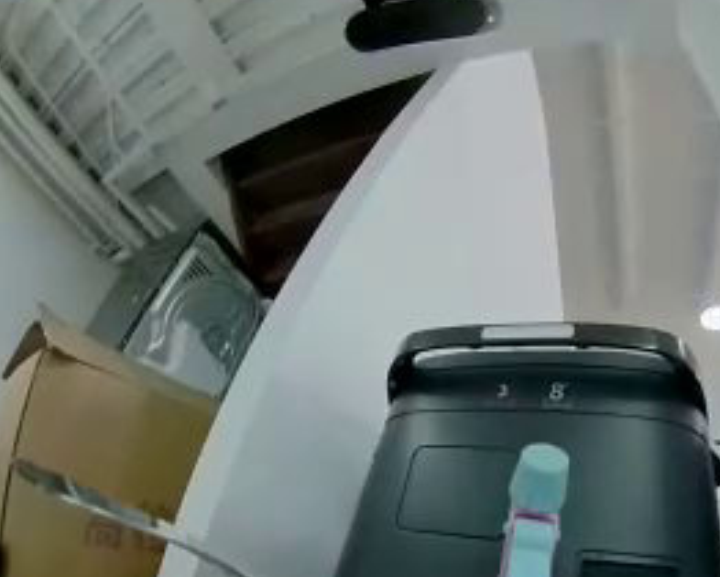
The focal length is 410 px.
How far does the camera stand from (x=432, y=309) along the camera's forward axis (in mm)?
1180

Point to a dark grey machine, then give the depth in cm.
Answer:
(641, 487), 35.8 cm

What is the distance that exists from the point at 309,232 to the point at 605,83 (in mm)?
3699

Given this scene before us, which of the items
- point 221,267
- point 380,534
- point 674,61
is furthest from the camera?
point 674,61

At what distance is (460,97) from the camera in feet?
4.934

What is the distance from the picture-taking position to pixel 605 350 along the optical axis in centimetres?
47.5

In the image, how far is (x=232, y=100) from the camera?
208.9cm

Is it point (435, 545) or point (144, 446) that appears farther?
point (144, 446)

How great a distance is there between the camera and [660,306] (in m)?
4.966

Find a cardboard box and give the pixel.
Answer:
(92, 451)

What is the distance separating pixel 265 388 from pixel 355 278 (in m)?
0.322

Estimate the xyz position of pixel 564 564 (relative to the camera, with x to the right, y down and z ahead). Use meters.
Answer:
(0.204, 0.290, 0.335)

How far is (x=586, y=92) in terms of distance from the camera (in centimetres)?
413.6

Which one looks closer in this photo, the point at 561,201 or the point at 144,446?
the point at 144,446

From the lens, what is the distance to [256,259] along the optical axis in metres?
2.631

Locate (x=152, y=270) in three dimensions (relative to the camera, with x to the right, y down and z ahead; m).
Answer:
(-0.772, -0.094, 1.653)

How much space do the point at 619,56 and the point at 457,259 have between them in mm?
4000

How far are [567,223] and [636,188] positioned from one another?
1.010 metres

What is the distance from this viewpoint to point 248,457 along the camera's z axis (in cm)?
62.4
